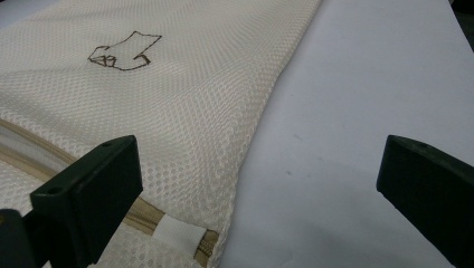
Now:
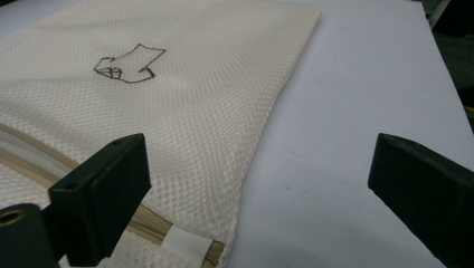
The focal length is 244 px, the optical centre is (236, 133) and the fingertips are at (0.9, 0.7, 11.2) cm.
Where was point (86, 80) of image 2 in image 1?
[79, 69]
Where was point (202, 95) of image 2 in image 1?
[198, 78]
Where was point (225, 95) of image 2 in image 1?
[221, 77]
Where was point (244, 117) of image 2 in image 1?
[240, 99]
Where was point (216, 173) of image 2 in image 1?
[210, 158]
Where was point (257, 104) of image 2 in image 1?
[255, 84]
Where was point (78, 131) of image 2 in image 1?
[70, 121]
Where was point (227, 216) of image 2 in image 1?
[222, 203]
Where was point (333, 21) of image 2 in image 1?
out of view
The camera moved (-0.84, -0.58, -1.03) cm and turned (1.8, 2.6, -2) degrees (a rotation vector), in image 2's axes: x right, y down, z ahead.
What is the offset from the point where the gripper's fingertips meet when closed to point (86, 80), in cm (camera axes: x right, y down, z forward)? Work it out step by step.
Match in image 1: (79, 69)
Lens distortion: small
With the camera's turn undone = (79, 69) rotated by (-1.8, -2.6, 2) degrees = (67, 70)
Disparity in x = 67 - 86 = -19 px
Pixels from centre = 67 - 236 = -169 px
Depth = (focal length * move right - pixels from centre * move ahead) / disparity = (244 * (-0.84) - (-169) * (-1.03)) / (-19) = (-204.96 - 174.07) / (-19) = -379.03 / (-19) = 19.9 cm
Right of the camera ≈ -12.4 cm
Down from the camera ≈ -4.4 cm
From the fingertips = (right, down, depth) - fingertips = (-12.4, -4.4, 19.9) - (0.9, 0.7, 11.2) = (-13.3, -5.1, 8.7) cm
Between the fingers? no
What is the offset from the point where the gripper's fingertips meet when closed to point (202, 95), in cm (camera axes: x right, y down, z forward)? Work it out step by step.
Match in image 1: (198, 78)
Lens distortion: small
With the camera's turn undone = (198, 78) rotated by (-1.8, -2.6, 2) degrees = (189, 84)
Disparity in x = 189 - 202 = -13 px
Pixels from centre = 189 - 236 = -47 px
Depth = (focal length * move right - pixels from centre * move ahead) / disparity = (244 * (-0.84) - (-47) * (-1.03)) / (-13) = (-204.96 - 48.41) / (-13) = -253.37 / (-13) = 19.5 cm
Right of the camera = (x - centre x) * depth / focal length = (202 - 236) * 19.5 / 244 = -2.7 cm
Down from the camera = (y - centre y) * depth / focal length = (95 - 133) * 19.5 / 244 = -3.0 cm
From the fingertips = (right, down, depth) - fingertips = (-2.7, -3.0, 19.5) - (0.9, 0.7, 11.2) = (-3.6, -3.7, 8.3) cm
Between the fingers? no
